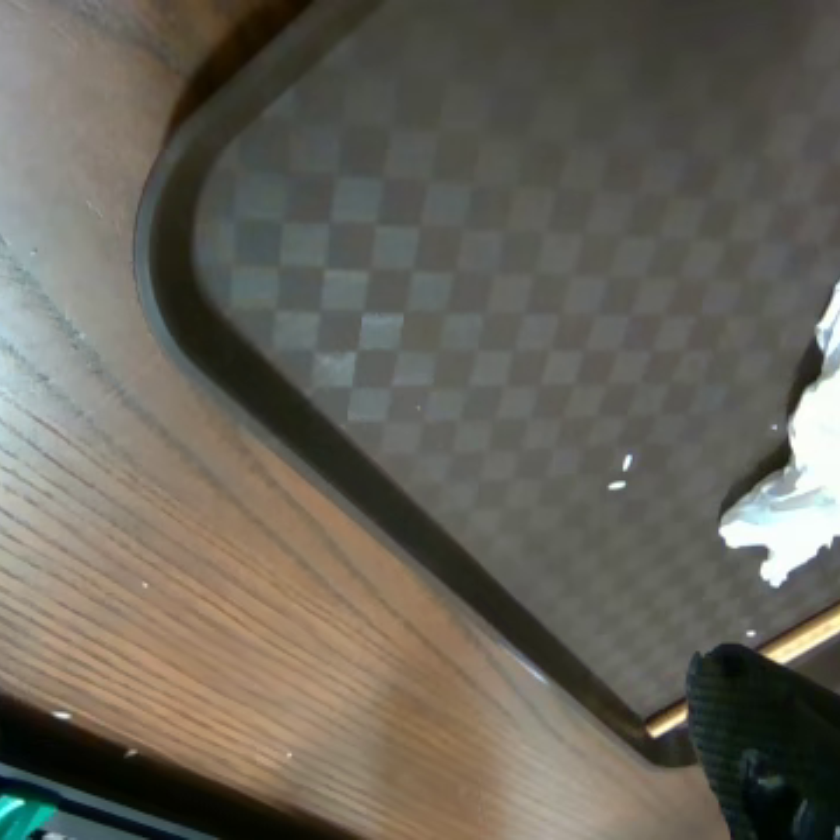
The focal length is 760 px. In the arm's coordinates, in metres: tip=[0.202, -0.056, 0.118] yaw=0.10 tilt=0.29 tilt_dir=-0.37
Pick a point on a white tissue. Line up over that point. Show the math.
White tissue: at (808, 505)
Where the gripper would land: (205, 287)
Offset right in the image ≈ 0.220 m
Offset up in the image ≈ -0.103 m
Image right, in the arm's axes = (cos(yaw), sin(yaw)) = (cos(0.10), sin(0.10)) = (0.995, 0.100)
Image up, in the arm's axes = (-sin(yaw), cos(yaw)) = (-0.100, 0.995)
Move = offset right × image right + offset up × image up = 0.220 × (0.995, 0.100) + (-0.103) × (-0.100, 0.995) = (0.229, -0.080) m
Target = tip + move = (0.202, -0.056) + (0.229, -0.080) = (0.431, -0.136) m
Distance to move = √(0.229² + (-0.080)²) = 0.243 m
Lined up before moving (within 0.02 m)? 0.243 ≥ 0.02, so no
